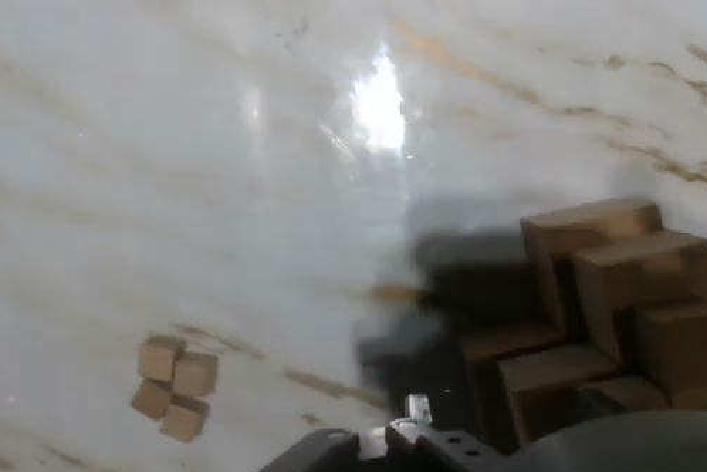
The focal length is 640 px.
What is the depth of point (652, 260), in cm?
28.1
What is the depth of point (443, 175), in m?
0.386
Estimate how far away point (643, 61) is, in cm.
37.5
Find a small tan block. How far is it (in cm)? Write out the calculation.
Location: (186, 417)
Opposite edges: (168, 412), (202, 426)
Size in pixels = sqrt((202 - 168)**2 + (426 - 412)**2) = 37 px
Physical size ~ 2.2 cm
Depth = focal length * physical size / size in pixels = 640 * 2.2 / 37 = 38.1 cm
